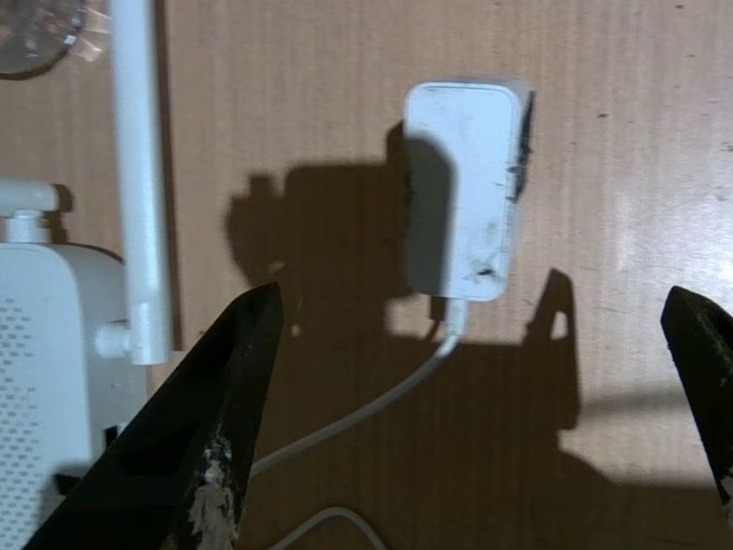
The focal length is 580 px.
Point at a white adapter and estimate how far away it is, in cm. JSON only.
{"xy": [465, 113], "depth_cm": 14.9}
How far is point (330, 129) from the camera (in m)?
0.233
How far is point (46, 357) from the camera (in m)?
0.229
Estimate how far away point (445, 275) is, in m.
0.165
